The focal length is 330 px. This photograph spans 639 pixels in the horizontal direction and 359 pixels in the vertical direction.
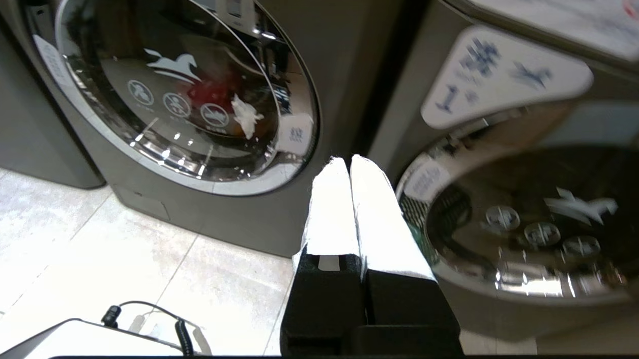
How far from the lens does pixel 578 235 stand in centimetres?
57.2

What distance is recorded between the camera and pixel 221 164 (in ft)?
2.499

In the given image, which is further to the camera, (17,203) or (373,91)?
(17,203)

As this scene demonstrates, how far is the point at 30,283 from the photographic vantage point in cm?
93.1

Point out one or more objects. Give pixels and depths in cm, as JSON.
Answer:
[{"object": "white scrap", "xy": [245, 116], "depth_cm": 62.5}]

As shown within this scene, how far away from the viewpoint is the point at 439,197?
595 mm

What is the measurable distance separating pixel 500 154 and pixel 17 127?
1154 mm

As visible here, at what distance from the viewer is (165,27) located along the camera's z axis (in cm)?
51.3

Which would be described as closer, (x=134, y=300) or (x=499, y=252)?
(x=499, y=252)

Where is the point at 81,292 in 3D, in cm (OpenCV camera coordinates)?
(-67.2, 31.9, 93.2)

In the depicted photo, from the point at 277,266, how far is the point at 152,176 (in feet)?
1.505

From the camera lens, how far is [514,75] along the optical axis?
1.265ft

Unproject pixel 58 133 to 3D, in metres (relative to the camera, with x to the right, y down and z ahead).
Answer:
(-0.710, -0.124, 0.902)

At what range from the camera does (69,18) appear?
54.5cm

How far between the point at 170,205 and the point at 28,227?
1.562 ft

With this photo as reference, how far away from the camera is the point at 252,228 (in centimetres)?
95.7

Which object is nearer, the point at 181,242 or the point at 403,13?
the point at 403,13

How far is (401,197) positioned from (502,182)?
0.172m
